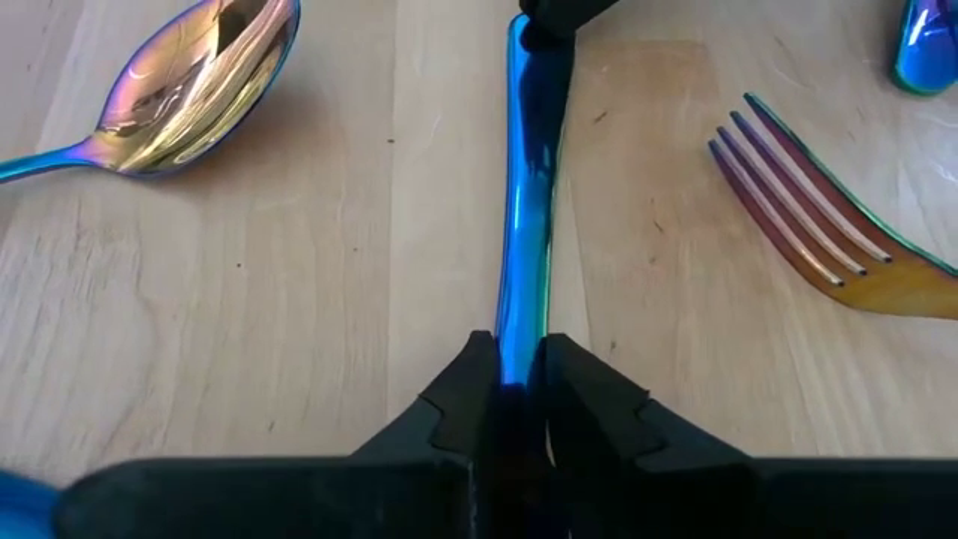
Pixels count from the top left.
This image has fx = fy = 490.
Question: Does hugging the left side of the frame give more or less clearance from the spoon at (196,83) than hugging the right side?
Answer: less

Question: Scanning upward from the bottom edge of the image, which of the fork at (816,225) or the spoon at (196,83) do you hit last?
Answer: the spoon

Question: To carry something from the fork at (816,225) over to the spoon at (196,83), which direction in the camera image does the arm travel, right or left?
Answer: left

